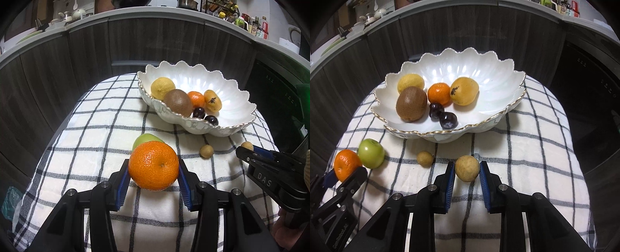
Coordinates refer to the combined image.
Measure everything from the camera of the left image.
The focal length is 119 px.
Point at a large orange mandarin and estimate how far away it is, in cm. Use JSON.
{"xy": [153, 165], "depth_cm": 9.2}
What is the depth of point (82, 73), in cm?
77.2
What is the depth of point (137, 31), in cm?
53.8
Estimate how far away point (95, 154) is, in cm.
18.1
